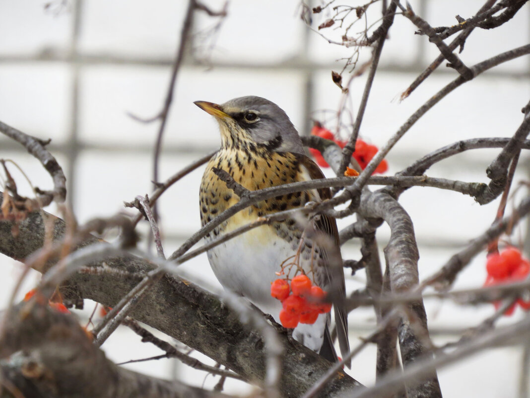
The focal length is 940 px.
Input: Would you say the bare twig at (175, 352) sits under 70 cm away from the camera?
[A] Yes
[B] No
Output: [A] Yes
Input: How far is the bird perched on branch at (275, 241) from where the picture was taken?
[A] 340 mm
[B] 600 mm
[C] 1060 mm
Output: [B] 600 mm
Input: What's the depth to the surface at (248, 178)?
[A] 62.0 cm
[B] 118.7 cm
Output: [A] 62.0 cm
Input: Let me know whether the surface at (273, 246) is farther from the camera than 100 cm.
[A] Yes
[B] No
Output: [B] No
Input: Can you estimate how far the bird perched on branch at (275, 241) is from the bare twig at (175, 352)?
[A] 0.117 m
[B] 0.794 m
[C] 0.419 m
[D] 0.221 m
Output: [A] 0.117 m
